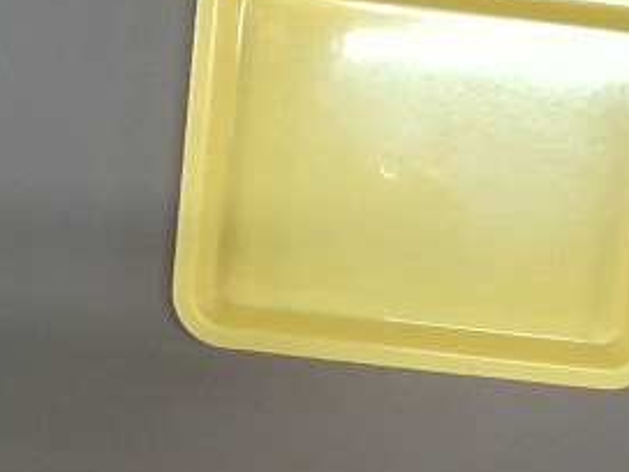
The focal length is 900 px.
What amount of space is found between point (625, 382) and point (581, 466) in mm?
77

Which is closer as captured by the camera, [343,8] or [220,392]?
[343,8]

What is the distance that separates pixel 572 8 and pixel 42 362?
43.7 cm

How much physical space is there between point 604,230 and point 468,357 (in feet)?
0.422

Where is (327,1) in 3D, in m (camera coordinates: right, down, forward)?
(0.009, -0.157, 0.596)

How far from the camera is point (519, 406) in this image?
0.625 m

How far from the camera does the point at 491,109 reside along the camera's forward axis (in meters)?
0.599

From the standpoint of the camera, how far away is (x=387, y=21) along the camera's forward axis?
1.955 ft

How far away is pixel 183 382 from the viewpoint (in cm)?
63.8

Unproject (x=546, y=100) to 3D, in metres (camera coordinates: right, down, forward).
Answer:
(0.157, -0.091, 0.596)

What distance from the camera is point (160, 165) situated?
0.618m

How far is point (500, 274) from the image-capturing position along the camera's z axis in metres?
0.614

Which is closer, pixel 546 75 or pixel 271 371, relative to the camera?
pixel 546 75

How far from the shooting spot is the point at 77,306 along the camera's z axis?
63.6cm

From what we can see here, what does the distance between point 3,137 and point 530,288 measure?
0.378 m

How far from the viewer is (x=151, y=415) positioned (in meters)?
0.643
